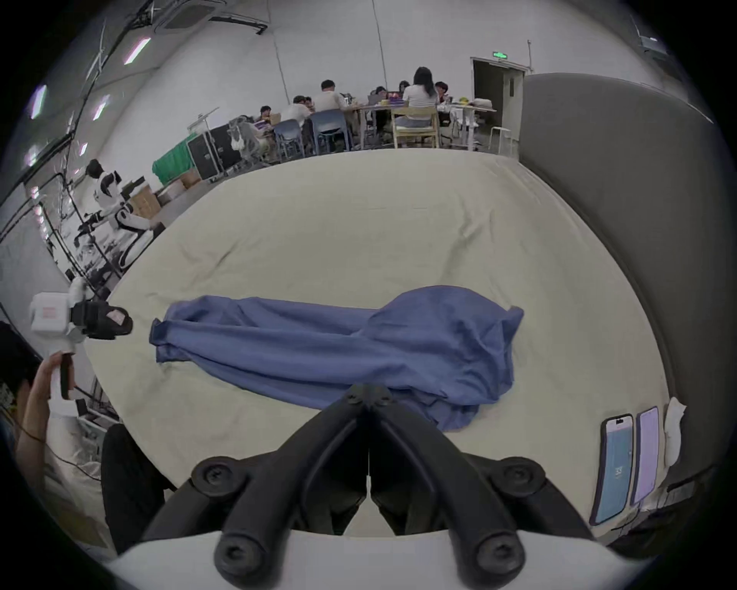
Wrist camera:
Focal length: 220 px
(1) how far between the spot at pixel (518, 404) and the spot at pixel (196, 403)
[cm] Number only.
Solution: 45.6
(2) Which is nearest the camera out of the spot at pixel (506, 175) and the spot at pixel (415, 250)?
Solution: spot at pixel (415, 250)
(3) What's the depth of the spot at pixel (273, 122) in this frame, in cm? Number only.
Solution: 303.9
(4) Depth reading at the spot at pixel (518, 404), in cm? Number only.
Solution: 20.5
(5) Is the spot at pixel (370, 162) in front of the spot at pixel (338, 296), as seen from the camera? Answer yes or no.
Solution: no
